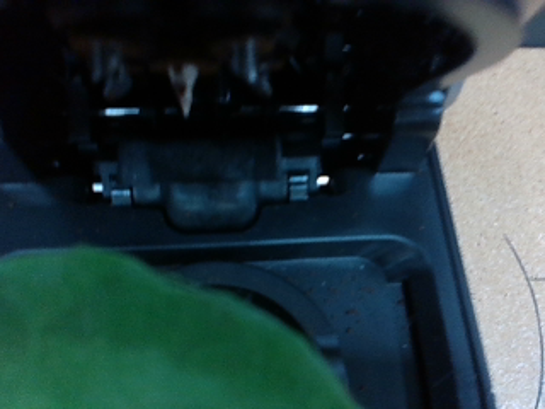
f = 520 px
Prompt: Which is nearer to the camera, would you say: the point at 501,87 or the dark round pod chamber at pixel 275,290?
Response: the dark round pod chamber at pixel 275,290

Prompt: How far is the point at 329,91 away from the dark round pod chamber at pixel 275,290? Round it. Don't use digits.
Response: five centimetres

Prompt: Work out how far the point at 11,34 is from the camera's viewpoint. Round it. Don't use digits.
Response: eleven centimetres

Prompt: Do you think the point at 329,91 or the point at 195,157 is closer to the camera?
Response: the point at 195,157

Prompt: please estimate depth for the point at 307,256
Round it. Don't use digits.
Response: thirteen centimetres

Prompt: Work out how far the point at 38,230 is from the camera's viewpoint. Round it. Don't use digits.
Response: twelve centimetres

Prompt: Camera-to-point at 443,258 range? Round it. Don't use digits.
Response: twelve centimetres

